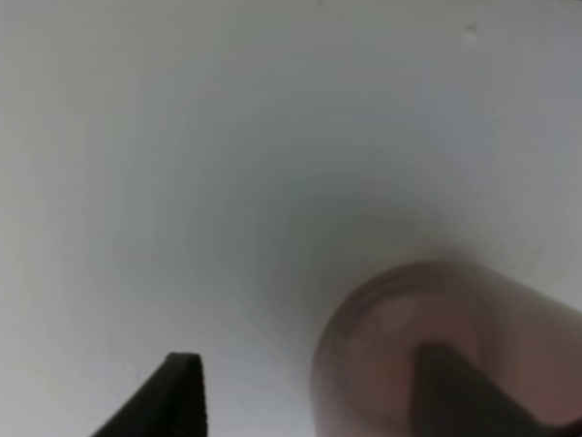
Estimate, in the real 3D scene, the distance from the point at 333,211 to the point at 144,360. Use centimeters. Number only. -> 6.0
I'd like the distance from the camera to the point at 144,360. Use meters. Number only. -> 0.147
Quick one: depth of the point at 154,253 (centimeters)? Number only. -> 14.5
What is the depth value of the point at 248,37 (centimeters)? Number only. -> 14.4
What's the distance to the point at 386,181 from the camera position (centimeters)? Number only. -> 15.1
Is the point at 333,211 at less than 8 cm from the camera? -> No.
